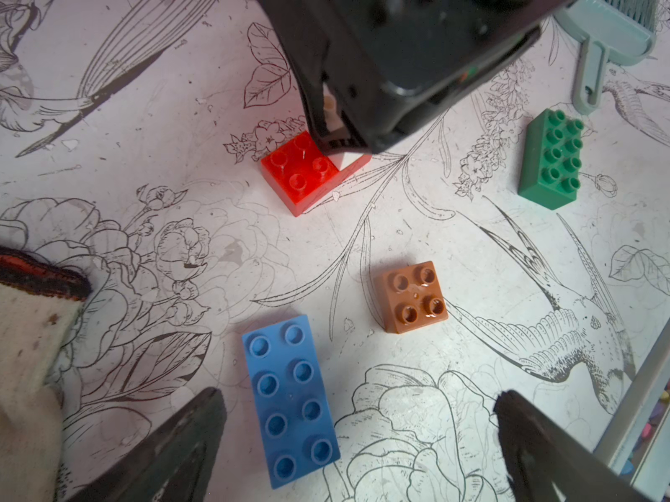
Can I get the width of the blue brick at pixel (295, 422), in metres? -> 0.032 m
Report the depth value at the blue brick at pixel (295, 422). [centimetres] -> 13.1 cm
